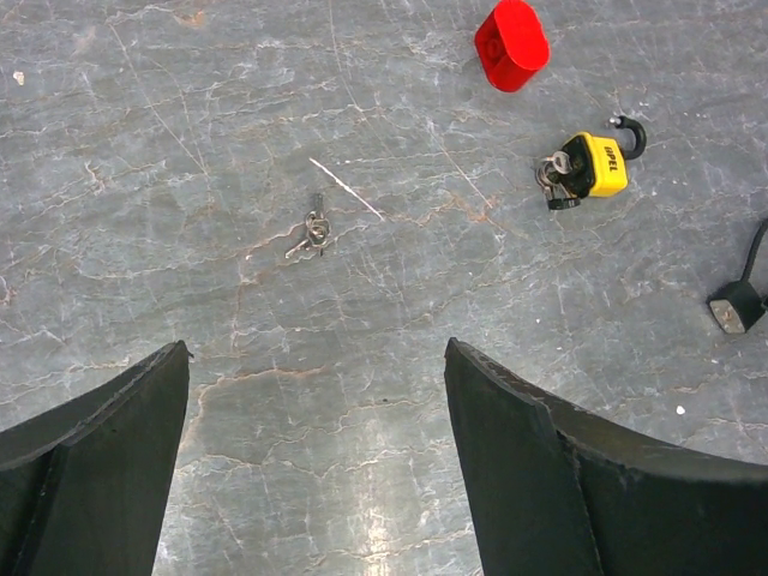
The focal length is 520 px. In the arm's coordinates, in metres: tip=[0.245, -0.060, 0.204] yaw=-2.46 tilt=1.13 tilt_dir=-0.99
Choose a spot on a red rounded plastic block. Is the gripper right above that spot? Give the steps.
Red rounded plastic block: pixel (513, 47)
Going straight down, the gripper lands at: (260, 390)
Error right in the picture ≈ 0.182 m
Error up in the picture ≈ 0.256 m
Picture right, in the arm's axes = (cos(yaw), sin(yaw)) = (cos(-2.46), sin(-2.46)) = (-0.777, -0.630)
Picture up, in the arm's axes = (-sin(yaw), cos(yaw)) = (0.630, -0.777)
Move = error right × picture right + error up × picture up = 0.182 × (-0.777, -0.630) + 0.256 × (0.630, -0.777) = (0.020, -0.314) m
Target = tip + move = (0.245, -0.060) + (0.020, -0.314) = (0.265, -0.374) m
Length of the move = √(0.020² + (-0.314)²) = 0.315 m
Lined up (within 0.02 m)? 0.315 ≥ 0.02, so no
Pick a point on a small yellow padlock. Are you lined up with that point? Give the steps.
Small yellow padlock: pixel (583, 171)
Going straight down, the gripper lands at: (260, 390)
Error right in the picture ≈ 0.241 m
Error up in the picture ≈ 0.167 m
Picture right, in the arm's axes = (cos(yaw), sin(yaw)) = (cos(-2.46), sin(-2.46)) = (-0.777, -0.630)
Picture up, in the arm's axes = (-sin(yaw), cos(yaw)) = (0.630, -0.777)
Move = error right × picture right + error up × picture up = 0.241 × (-0.777, -0.630) + 0.167 × (0.630, -0.777) = (-0.082, -0.282) m
Target = tip + move = (0.245, -0.060) + (-0.082, -0.282) = (0.163, -0.342) m
Length of the move = √((-0.082)² + (-0.282)²) = 0.294 m
Lined up (within 0.02 m)? 0.294 ≥ 0.02, so no
